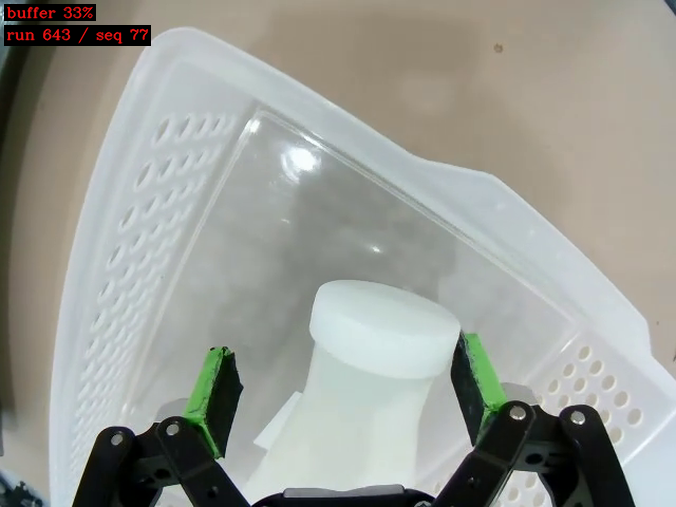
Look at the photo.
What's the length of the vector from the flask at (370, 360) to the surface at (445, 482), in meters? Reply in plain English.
Around 0.166 m, point to point.
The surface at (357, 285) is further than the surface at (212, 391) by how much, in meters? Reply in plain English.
0.022 m.
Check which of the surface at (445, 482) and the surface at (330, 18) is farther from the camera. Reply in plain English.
The surface at (445, 482) sits farther back.
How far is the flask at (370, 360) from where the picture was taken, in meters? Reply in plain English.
0.113 m from the camera.
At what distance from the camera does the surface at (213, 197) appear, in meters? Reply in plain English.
Depth: 0.142 m.
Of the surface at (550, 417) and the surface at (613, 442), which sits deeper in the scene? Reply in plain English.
Farther: the surface at (613, 442)
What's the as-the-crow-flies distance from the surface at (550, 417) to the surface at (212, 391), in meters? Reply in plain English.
Approximately 0.099 m.
